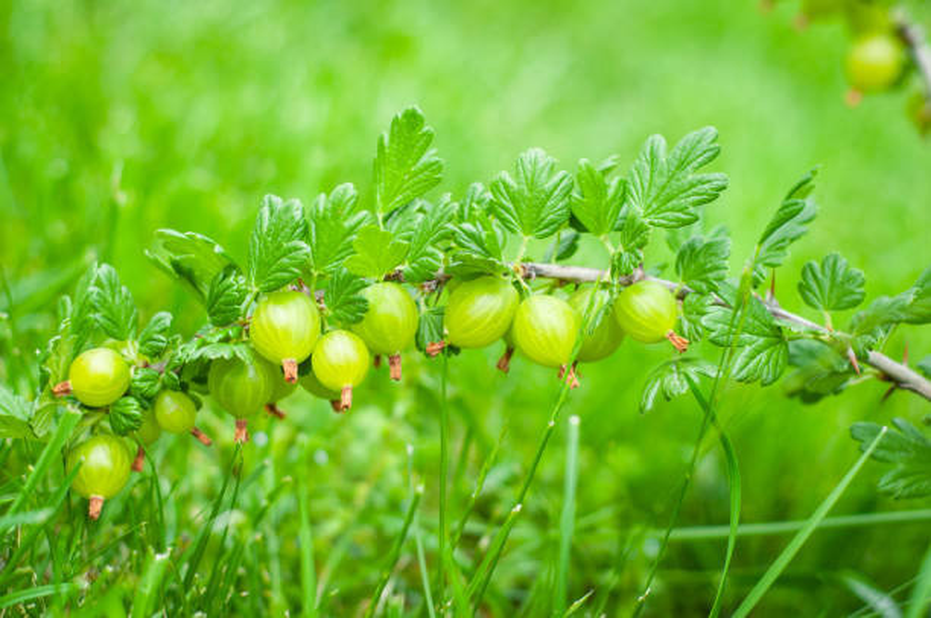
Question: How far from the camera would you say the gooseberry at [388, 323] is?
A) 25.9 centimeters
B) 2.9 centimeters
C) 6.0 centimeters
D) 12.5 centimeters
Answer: A)

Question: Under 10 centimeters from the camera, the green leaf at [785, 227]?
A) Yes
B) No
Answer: B)

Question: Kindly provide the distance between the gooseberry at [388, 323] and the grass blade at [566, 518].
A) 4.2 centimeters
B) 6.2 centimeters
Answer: B)

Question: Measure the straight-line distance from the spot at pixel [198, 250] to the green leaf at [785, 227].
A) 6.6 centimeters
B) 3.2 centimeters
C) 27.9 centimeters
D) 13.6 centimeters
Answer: D)

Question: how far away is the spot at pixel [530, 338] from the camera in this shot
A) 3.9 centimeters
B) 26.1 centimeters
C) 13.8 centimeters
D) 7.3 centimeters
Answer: B)

